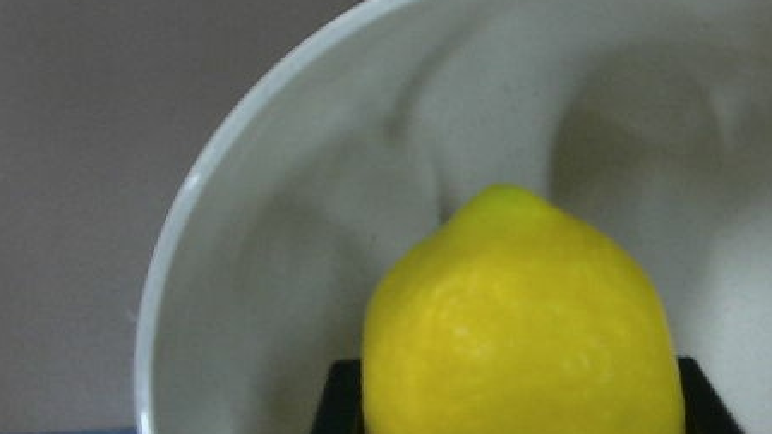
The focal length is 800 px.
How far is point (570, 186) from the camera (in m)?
0.201
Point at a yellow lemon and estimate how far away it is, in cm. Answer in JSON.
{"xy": [524, 391], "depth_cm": 12.5}
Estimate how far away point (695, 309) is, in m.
0.205
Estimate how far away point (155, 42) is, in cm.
20.0
